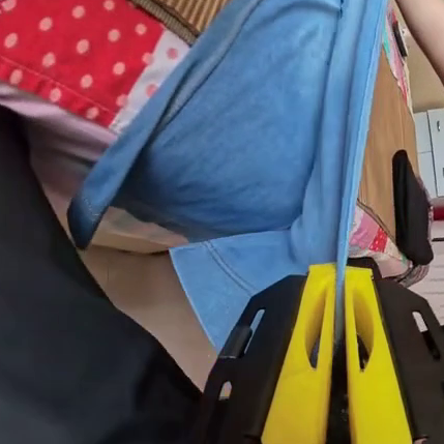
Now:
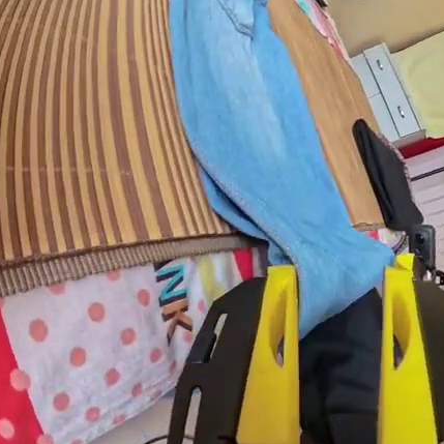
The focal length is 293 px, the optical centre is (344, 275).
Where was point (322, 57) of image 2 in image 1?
[386, 89]
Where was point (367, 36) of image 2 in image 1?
[435, 98]
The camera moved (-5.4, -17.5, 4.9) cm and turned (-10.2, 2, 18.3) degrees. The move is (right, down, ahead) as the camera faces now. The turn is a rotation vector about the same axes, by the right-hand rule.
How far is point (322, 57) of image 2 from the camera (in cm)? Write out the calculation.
Match in image 1: (386, 89)
Lens distortion: too large to triangulate
Estimated depth ≈ 83.8 cm
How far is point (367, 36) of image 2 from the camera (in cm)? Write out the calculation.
Match in image 1: (435, 98)
Lens distortion: too large to triangulate
Estimated depth ≈ 190.5 cm
